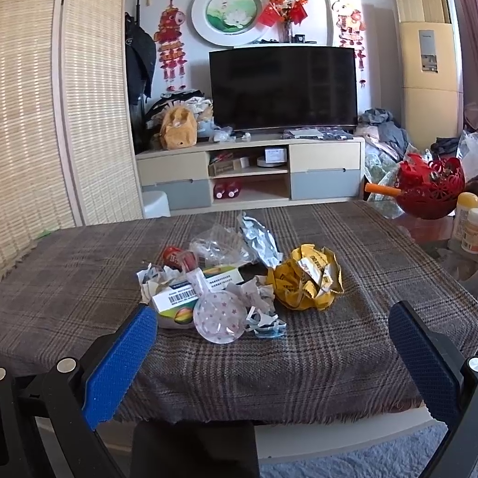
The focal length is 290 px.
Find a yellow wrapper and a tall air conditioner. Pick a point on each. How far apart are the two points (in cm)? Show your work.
Yellow wrapper: pixel (308, 280), depth ≈ 34.8 cm
Tall air conditioner: pixel (426, 13), depth ≈ 136.0 cm
Gap in the image plane ≈ 190.4 cm
Depth gap = 136.0 - 34.8 = 101.2 cm
Distance = sqrt(gap in the image plane^2 + depth gap^2) = sqrt(190.4^2 + 101.2^2) = 215.6 cm
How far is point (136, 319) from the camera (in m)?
0.095
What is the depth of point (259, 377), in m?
0.290
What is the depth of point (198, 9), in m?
1.696
